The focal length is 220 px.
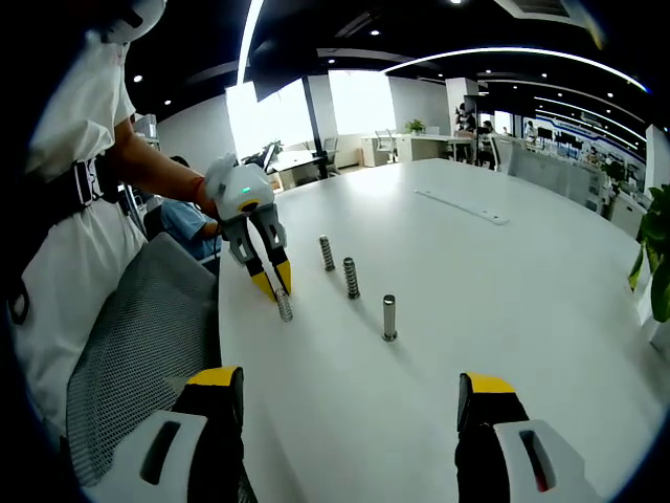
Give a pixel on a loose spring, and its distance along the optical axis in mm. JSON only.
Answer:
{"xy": [282, 306], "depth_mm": 279}

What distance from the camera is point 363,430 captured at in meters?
0.16

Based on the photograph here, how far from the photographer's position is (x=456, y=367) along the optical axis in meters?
0.19

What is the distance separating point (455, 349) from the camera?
0.677ft

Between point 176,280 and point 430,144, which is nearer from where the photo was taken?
point 176,280

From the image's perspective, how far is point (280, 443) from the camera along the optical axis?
0.15 m

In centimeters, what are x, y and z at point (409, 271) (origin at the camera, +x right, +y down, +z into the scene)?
(9.8, 0.5, 32.5)

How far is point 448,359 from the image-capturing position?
19.9 centimetres

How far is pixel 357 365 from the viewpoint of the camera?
21.4 cm

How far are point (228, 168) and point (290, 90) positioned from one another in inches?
176.08

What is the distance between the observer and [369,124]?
4142 millimetres

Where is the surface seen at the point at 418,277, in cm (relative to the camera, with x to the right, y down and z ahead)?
(10.7, 1.3, 31.2)

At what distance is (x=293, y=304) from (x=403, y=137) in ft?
13.53

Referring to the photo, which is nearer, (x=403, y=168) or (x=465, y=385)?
(x=465, y=385)

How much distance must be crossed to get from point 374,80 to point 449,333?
17.919ft

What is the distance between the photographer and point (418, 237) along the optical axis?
40.3 cm

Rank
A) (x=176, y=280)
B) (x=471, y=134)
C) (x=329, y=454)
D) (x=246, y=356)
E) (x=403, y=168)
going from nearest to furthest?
(x=329, y=454)
(x=246, y=356)
(x=176, y=280)
(x=403, y=168)
(x=471, y=134)

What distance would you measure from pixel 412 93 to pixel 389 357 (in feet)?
19.64
